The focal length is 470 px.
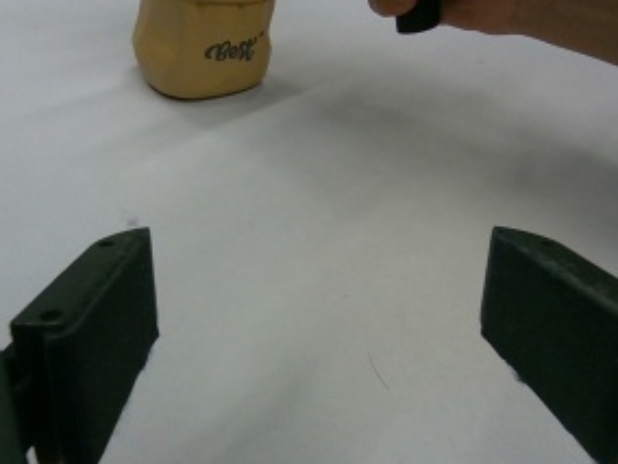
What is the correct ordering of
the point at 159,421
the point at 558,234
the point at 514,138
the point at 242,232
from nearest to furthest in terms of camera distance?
the point at 159,421
the point at 242,232
the point at 558,234
the point at 514,138

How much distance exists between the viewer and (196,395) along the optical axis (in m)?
0.156

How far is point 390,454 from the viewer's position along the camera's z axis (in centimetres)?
15.6

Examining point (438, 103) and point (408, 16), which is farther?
point (438, 103)

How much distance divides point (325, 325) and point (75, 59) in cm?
23.7

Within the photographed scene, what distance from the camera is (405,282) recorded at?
21.2cm

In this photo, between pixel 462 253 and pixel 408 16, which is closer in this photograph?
pixel 462 253

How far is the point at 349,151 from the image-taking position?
0.276 meters

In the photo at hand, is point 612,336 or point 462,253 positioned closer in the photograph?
point 612,336

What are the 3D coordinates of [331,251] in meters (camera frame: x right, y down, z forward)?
(0.010, 0.009, 0.215)

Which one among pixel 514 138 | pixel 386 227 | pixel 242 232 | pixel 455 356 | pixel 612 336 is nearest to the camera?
pixel 612 336

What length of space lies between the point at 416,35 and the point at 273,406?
0.375 m

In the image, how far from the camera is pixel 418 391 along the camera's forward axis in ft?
0.572

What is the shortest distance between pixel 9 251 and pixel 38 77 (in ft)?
0.461

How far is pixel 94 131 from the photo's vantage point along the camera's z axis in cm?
24.3

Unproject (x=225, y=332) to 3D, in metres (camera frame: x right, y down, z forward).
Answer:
(-0.031, 0.037, 0.175)

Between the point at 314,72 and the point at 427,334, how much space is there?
0.713 ft

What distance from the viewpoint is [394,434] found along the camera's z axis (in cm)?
16.1

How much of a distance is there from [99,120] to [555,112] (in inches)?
12.84

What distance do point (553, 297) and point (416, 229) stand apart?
0.510ft

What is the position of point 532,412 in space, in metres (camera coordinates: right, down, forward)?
(0.081, 0.066, 0.178)

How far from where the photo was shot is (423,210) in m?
0.250

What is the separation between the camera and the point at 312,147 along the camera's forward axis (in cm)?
27.1
